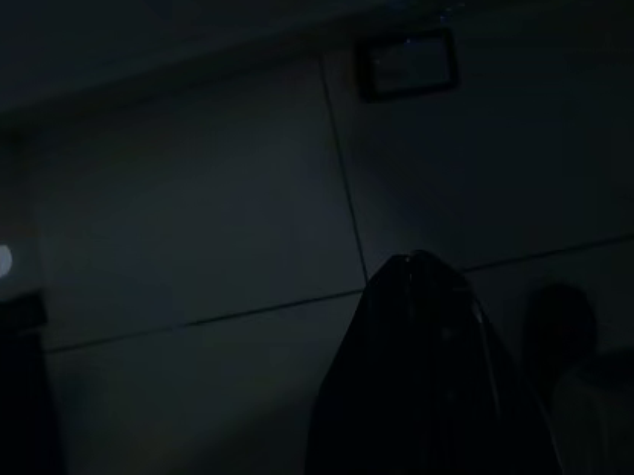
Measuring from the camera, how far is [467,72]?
0.608 m

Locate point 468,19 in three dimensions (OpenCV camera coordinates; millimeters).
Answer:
(155, -224, 604)

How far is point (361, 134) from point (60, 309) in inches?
16.59

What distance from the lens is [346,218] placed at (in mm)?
649

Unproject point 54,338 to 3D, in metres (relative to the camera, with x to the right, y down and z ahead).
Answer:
(-0.313, 0.120, 0.763)

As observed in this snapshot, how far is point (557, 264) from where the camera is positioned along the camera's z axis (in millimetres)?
602

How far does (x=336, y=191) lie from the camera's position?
64.9 centimetres

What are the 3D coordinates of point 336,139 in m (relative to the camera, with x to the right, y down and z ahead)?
(0.021, -0.105, 0.646)

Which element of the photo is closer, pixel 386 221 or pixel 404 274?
pixel 404 274

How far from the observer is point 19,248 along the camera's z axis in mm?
740

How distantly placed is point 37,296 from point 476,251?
518mm

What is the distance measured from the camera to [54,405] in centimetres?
76.7

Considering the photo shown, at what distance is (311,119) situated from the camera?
65.0 centimetres

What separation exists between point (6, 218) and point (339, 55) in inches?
16.73

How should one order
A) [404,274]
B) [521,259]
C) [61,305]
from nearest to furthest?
[404,274] < [521,259] < [61,305]

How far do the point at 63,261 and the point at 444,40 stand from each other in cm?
51.2

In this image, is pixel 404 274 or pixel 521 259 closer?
pixel 404 274

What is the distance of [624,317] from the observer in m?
0.589

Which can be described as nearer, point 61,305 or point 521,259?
point 521,259

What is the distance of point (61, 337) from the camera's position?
2.497 feet

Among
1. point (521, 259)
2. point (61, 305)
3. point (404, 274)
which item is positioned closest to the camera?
point (404, 274)

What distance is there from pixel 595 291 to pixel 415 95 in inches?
10.64

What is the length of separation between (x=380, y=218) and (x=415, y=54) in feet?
0.574
